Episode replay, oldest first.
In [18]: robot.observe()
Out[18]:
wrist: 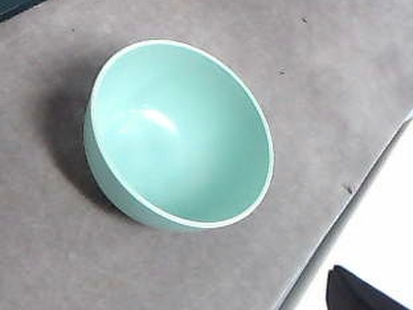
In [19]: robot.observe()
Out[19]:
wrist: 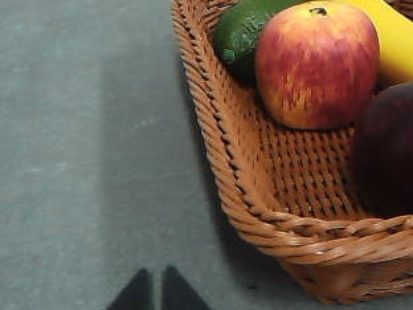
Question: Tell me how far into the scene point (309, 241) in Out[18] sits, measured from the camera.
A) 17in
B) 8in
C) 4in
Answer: A)

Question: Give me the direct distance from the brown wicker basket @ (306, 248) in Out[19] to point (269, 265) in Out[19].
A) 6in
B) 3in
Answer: B)

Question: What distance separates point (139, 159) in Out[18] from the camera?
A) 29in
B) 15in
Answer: B)

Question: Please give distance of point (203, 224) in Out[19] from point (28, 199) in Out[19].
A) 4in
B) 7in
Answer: A)

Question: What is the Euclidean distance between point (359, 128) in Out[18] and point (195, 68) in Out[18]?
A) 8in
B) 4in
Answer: A)

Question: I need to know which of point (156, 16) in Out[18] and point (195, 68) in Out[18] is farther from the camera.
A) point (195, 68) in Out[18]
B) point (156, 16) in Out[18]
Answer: B)

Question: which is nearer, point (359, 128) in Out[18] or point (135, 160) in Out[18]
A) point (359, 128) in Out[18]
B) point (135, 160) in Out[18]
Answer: B)

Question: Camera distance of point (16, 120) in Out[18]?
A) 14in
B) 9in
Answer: A)

